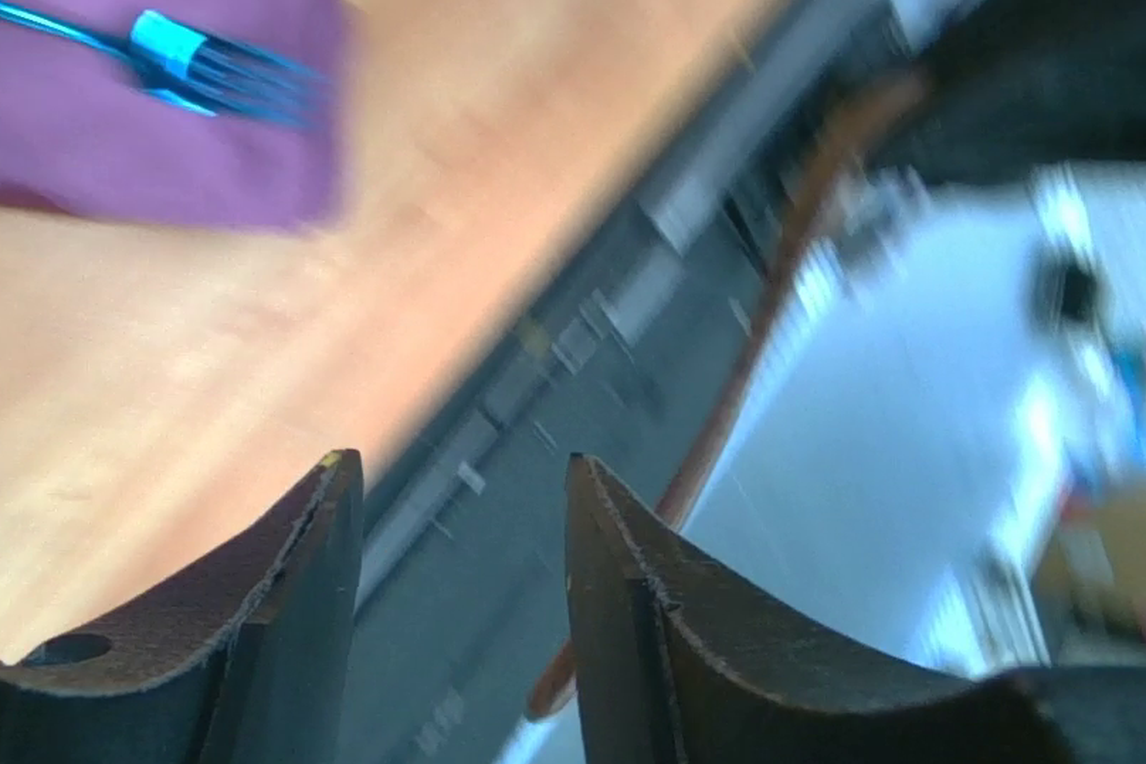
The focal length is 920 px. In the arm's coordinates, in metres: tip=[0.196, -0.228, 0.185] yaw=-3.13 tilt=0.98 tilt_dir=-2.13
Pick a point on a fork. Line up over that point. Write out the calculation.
Fork: pixel (200, 70)
Where the gripper would land: (107, 369)
Offset right in the image ≈ 0.028 m
Offset up in the image ≈ 0.095 m
Image right, in the arm's axes = (cos(yaw), sin(yaw)) = (cos(-3.13), sin(-3.13)) = (-1.000, -0.012)
Image up, in the arm's axes = (-sin(yaw), cos(yaw)) = (0.012, -1.000)
Move = offset right · image right + offset up · image up = 0.028 · (-1.000, -0.012) + 0.095 · (0.012, -1.000) = (-0.027, -0.095) m
Target = tip + move = (0.196, -0.228) + (-0.027, -0.095) = (0.169, -0.323) m
Length of the move = √((-0.027)² + (-0.095)²) = 0.099 m
Lined up before the move (within 0.02 m)? 0.099 ≥ 0.02, so no
